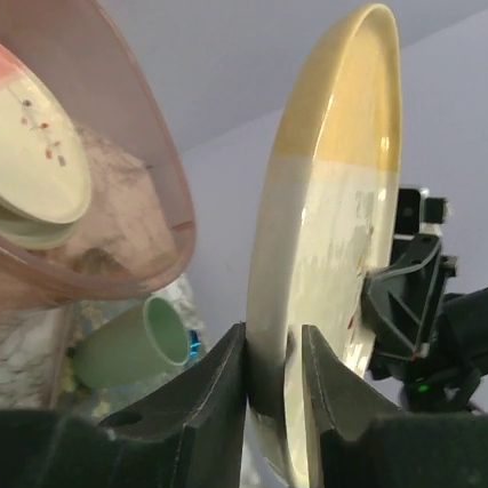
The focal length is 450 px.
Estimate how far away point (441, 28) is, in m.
0.824
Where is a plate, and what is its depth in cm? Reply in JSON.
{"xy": [350, 200], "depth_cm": 23.2}
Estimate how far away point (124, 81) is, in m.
0.544
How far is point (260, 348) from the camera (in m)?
0.124
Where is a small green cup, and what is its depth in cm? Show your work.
Location: (144, 343)
Edges: (82, 382), (183, 323)
Size in pixels = √((183 − 82)² + (382 − 323)²) = 117 px
Real size ≈ 11.9 cm
Depth = focal length × real size / size in pixels = 450 × 11.9 / 117 = 45.8 cm
